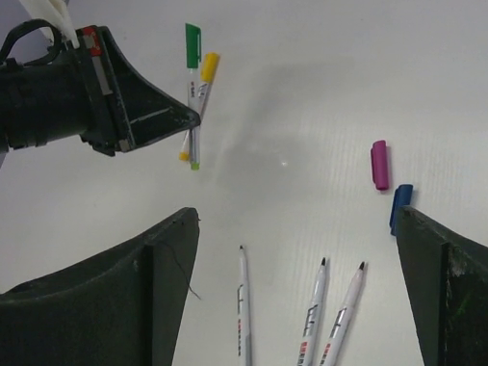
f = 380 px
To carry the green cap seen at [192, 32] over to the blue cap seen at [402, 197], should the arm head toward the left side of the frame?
No.
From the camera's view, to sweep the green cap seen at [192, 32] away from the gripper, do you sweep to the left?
Yes.
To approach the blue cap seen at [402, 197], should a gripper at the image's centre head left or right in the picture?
Right.
